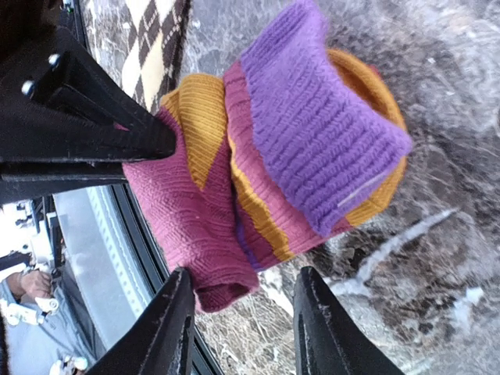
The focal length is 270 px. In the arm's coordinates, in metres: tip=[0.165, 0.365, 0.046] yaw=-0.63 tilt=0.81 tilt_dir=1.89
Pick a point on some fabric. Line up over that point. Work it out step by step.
Fabric: at (158, 21)
Going straight down, the gripper lands at: (280, 263)
Offset right in the picture ≈ -0.099 m
Offset up in the picture ≈ 0.126 m
Picture right, in the arm's axes = (cos(yaw), sin(yaw)) = (cos(-0.63), sin(-0.63)) = (0.808, -0.589)
Picture up, in the arm's axes = (-sin(yaw), cos(yaw)) = (0.589, 0.808)
Move = offset right × picture right + offset up × picture up = -0.099 × (0.808, -0.589) + 0.126 × (0.589, 0.808) = (-0.006, 0.160) m
New position = tip + move = (0.165, 0.365) + (-0.006, 0.160) = (0.159, 0.525) m
Distance to move = √((-0.006)² + 0.160²) = 0.160 m
Lined up before moving (within 0.02 m)? 0.160 ≥ 0.02, so no
